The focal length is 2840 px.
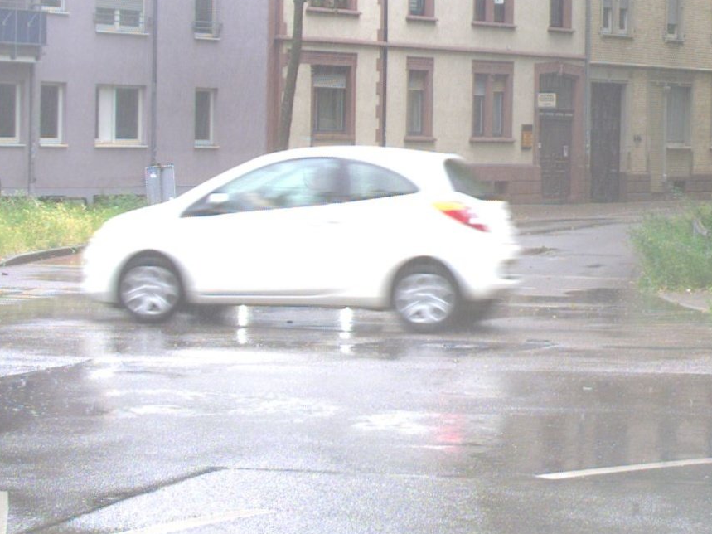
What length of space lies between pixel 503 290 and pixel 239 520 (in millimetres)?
11706

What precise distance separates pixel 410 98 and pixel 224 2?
28.7 feet

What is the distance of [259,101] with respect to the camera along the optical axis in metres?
71.9

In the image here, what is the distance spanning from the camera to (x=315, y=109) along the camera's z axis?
67.7 m

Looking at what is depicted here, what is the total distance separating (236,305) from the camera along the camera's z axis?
76.0 feet

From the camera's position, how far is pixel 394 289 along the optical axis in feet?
74.7

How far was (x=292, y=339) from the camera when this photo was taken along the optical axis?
2299cm

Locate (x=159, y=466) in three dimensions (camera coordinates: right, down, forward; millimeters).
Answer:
(-864, 872, 12588)

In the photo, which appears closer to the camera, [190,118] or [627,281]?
[627,281]

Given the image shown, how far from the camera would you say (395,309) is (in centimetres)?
2280

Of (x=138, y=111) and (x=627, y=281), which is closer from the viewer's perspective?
(x=627, y=281)

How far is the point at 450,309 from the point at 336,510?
37.7ft

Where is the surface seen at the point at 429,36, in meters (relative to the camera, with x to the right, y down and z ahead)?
(2.03, -6.33, 78.13)

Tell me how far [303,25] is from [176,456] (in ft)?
199

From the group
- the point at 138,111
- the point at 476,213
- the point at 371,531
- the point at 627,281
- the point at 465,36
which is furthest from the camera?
the point at 465,36

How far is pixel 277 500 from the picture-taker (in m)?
11.5

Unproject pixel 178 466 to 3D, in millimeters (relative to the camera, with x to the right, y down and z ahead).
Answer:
(-776, 868, 12538)

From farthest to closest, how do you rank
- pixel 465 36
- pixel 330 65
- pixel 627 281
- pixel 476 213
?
pixel 465 36 → pixel 330 65 → pixel 627 281 → pixel 476 213

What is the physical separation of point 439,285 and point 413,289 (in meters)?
0.22

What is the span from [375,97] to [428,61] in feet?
9.53

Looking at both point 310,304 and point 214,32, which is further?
point 214,32

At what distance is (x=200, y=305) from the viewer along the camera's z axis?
23273 mm

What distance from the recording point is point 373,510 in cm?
1136
